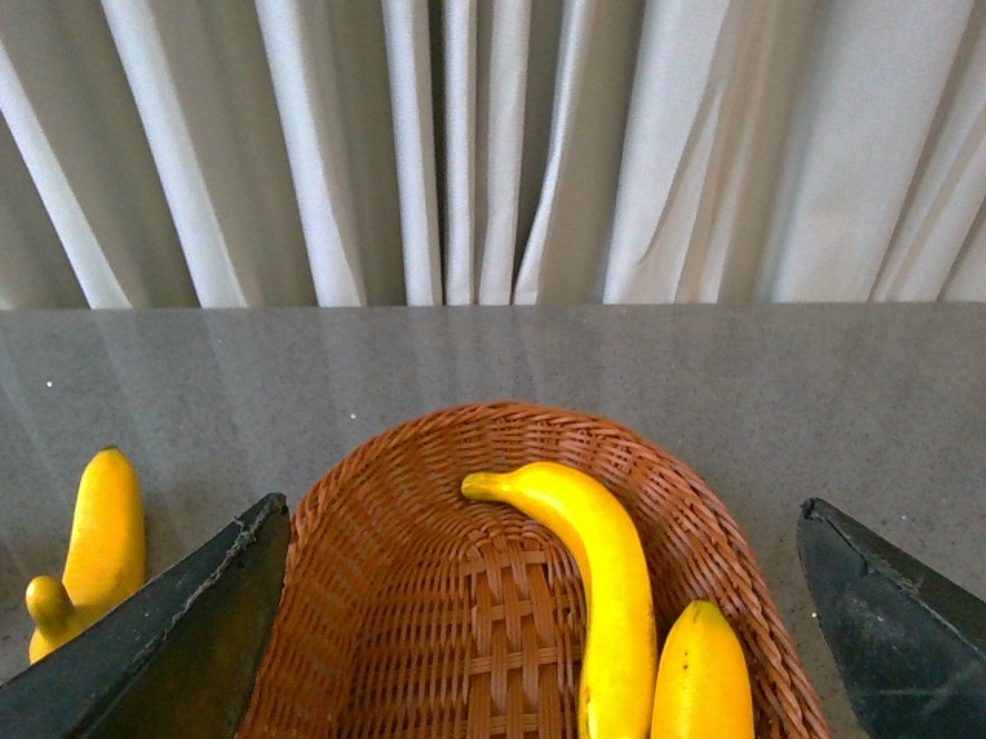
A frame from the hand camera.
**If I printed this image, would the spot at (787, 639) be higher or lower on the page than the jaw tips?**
lower

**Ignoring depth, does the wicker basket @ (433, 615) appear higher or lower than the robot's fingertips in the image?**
lower

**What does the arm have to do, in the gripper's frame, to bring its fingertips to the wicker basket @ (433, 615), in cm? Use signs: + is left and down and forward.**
[+4.0, +20.3, +14.2]

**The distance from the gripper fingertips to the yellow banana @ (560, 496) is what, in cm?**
25.2

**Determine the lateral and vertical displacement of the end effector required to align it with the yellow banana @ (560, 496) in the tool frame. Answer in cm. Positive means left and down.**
[-2.9, +16.2]

